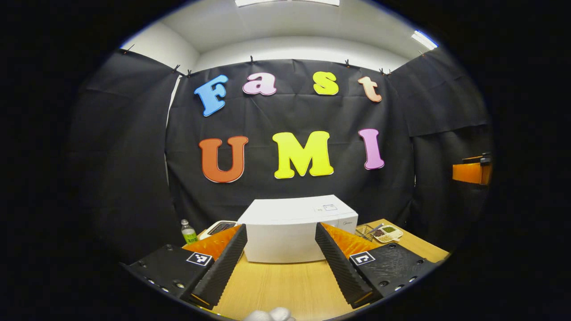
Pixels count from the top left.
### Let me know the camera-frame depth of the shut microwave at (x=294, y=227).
Around 37.2 cm.

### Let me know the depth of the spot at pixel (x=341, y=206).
Around 46.4 cm.

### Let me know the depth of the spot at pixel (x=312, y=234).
Around 37.4 cm.

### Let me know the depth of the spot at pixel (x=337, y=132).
Around 80.8 cm.

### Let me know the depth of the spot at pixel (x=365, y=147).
Around 78.0 cm.

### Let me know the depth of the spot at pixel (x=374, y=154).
Around 77.2 cm.

